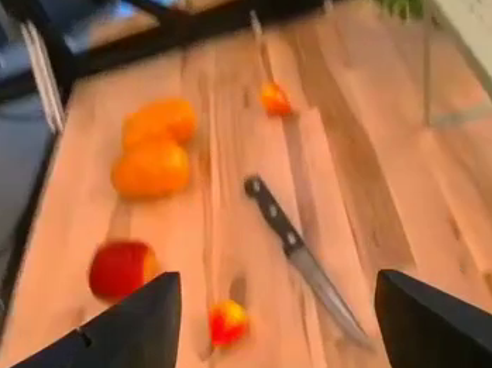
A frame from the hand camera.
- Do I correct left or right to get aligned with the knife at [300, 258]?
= right
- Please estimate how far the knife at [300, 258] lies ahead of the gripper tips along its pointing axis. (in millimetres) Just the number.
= 269
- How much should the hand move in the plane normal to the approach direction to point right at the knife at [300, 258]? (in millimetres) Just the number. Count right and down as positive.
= 40, 127
